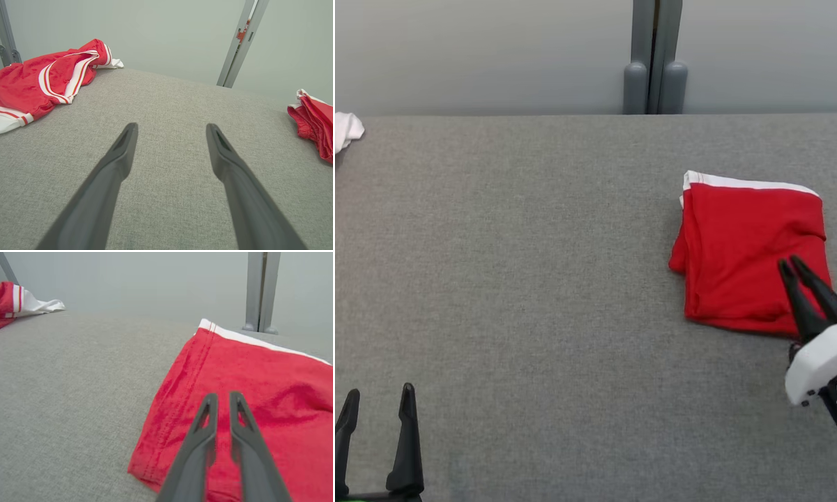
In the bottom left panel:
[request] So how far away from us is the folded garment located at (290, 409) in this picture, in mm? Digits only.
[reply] 169
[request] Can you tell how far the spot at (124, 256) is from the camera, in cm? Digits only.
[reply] 73.5
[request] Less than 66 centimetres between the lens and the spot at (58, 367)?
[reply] yep
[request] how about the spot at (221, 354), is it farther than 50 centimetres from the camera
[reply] nope
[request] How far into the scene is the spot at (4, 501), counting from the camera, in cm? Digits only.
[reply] 20.1
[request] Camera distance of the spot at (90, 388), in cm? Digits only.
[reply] 28.6
